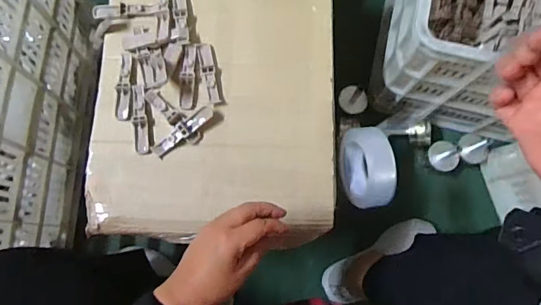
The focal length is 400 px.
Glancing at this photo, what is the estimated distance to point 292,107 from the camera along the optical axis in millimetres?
591

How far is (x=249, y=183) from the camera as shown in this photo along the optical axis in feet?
1.867

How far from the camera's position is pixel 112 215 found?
1.823 ft

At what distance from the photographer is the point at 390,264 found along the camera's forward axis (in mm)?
679

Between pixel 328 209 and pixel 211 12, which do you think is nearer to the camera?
pixel 328 209

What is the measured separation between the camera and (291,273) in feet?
2.750

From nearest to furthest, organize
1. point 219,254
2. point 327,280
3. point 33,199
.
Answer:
point 219,254 < point 33,199 < point 327,280

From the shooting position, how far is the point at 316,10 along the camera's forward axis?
2.043 feet

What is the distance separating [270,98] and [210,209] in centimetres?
18.3

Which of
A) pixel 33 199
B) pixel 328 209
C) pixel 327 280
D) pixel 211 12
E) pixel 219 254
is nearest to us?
pixel 219 254

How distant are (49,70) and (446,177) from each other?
80.9 cm

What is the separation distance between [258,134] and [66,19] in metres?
0.478

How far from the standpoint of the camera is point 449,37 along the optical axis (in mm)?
848

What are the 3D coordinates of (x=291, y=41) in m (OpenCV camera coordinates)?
(0.031, -0.170, 0.616)

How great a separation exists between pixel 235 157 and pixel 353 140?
16.8 cm

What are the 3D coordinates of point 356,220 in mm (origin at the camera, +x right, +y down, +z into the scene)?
(174, 136, 826)

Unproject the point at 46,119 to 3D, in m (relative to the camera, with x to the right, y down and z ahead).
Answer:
(-0.405, -0.060, 0.716)

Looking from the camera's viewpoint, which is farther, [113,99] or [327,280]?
[327,280]

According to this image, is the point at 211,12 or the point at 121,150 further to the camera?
the point at 211,12

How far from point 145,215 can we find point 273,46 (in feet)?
1.025

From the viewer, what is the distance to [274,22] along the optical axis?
0.627 metres

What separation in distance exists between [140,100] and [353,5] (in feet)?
1.966

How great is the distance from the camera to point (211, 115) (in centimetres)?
56.8
